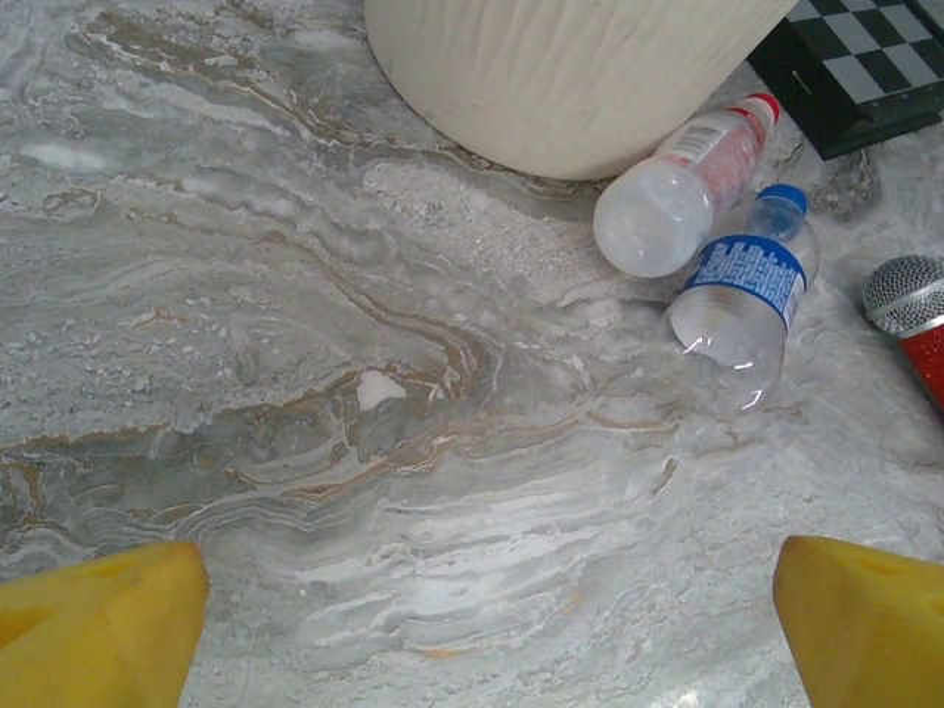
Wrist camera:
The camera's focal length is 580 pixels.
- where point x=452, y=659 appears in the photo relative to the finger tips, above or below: below
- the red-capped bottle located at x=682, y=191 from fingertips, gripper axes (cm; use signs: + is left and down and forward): -9.6, -2.2, 22.3
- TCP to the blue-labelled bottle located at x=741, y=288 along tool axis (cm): 19.7
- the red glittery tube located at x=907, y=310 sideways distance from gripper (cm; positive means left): -25.5
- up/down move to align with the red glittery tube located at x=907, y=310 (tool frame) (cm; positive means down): 5.3
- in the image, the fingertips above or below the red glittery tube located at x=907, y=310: below
